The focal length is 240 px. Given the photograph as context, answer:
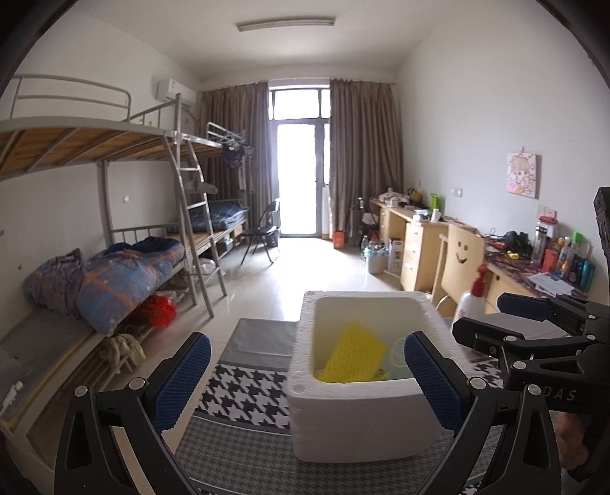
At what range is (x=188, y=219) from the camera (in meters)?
1.503

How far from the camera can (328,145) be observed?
3.399 meters

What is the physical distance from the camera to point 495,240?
1.162 metres

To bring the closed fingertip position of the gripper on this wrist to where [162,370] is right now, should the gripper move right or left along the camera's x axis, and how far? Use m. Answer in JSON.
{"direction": "left", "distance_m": 0.056}

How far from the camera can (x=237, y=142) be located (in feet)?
8.533

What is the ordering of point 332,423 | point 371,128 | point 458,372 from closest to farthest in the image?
point 458,372 → point 332,423 → point 371,128

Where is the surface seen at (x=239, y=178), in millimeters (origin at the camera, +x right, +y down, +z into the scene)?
(-965, -1242, 3092)

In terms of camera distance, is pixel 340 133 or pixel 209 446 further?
pixel 340 133

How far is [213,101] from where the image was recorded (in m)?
3.007

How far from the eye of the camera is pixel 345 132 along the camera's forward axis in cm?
319.4

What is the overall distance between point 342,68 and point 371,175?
1932 mm

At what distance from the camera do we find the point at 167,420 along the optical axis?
0.060 meters

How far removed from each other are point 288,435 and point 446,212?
8.393ft

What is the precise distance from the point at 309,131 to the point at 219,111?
5.085ft

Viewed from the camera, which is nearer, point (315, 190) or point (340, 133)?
point (340, 133)

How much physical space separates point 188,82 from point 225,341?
384.4cm

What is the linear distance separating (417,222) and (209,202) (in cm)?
316.6

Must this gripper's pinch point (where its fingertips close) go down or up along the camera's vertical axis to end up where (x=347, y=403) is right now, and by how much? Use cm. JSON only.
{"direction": "down", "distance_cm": 7.1}

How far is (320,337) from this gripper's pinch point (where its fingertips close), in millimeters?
193

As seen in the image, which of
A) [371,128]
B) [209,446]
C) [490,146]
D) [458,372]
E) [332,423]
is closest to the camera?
[458,372]

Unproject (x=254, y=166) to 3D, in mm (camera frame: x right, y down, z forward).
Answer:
(-809, -1526, 3367)

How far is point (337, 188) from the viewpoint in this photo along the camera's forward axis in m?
3.497

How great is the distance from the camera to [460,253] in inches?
42.64

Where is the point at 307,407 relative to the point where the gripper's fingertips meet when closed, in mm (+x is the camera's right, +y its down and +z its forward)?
(0, 79, 31)

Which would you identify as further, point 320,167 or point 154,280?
point 320,167

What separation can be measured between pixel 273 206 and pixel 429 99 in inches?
95.72

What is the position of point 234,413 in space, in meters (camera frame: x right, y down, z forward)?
(-0.108, 0.221, 0.287)
